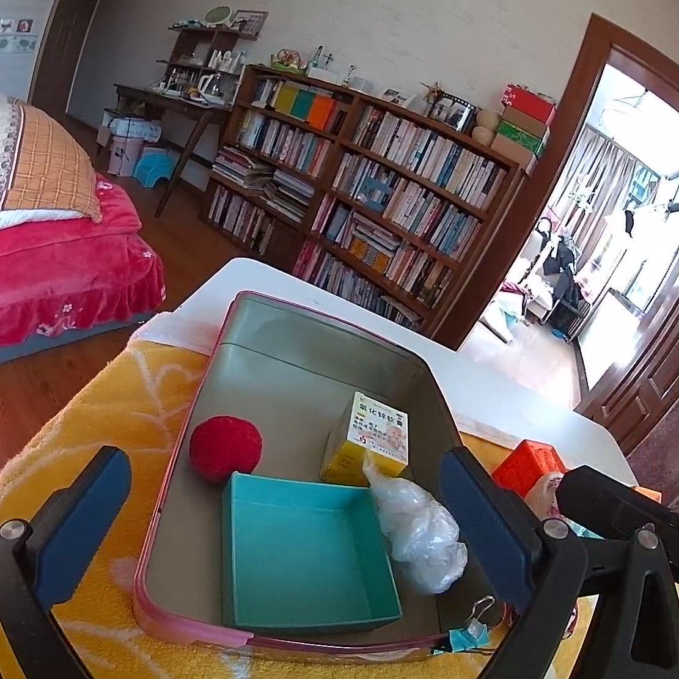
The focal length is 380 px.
### To tow the red yarn ball at pixel [225, 444] further from the centre of the photo, which side of it should the rope be tied to, right or left?
Left

### From which side should air be blown at the red yarn ball at pixel [225, 444] to move it away from the photo's middle, right or left?
Right

